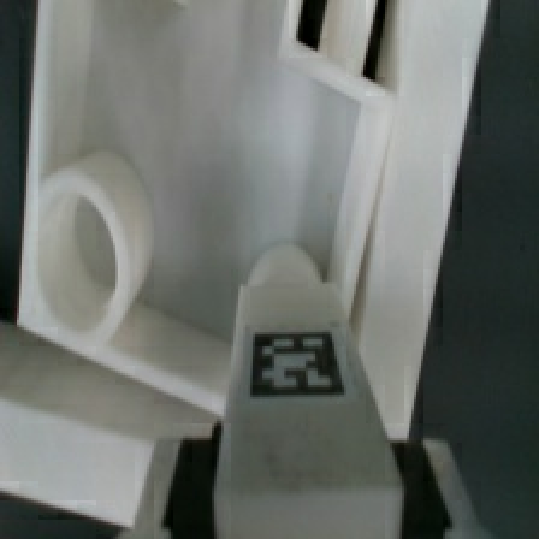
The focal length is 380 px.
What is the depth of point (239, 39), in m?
0.134
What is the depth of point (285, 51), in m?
0.111
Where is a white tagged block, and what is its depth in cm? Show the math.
Position in the image: (306, 451)
Endpoints: (227, 411), (376, 411)
Span in the image = 376 - 227 = 149 px
Physical span ~ 2.8 cm
Distance from the camera = focal length * physical span / span in the image = 380 * 2.8 / 149 = 7.1 cm
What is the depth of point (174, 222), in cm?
14.5
